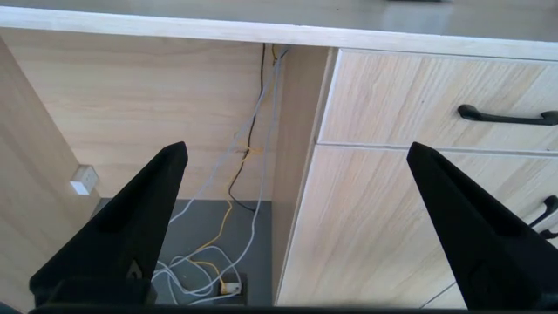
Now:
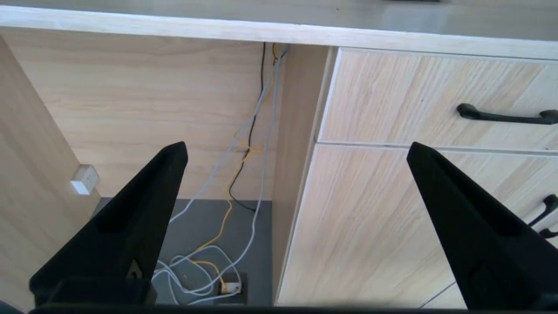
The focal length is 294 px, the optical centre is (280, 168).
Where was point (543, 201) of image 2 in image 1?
[544, 201]
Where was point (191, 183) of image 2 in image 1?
[191, 184]
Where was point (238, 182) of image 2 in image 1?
[238, 183]
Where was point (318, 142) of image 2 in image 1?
[318, 143]
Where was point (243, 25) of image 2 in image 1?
[243, 26]
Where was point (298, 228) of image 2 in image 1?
[298, 229]
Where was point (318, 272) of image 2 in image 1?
[318, 273]
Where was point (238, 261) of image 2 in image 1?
[238, 261]
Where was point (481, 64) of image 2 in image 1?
[482, 65]
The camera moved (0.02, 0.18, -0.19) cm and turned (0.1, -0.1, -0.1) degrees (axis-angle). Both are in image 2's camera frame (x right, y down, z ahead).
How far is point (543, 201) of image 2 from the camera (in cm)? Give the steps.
In image 1: (544, 201)
Lens distortion: small
With the camera's turn undone = (544, 201) rotated by (-0.1, 0.1, 0.1) degrees = (545, 202)
Parallax in x = 545 - 543 = 2 px, too small to triangulate
Depth by eye ≈ 43.5 cm
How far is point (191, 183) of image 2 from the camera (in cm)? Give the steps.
In image 1: (191, 184)
Lens distortion: small
With the camera's turn undone = (191, 184) rotated by (-0.1, 0.1, 0.1) degrees = (192, 184)
Parallax in x = 192 - 191 = 1 px, too small to triangulate
Depth by eye ≈ 119.1 cm
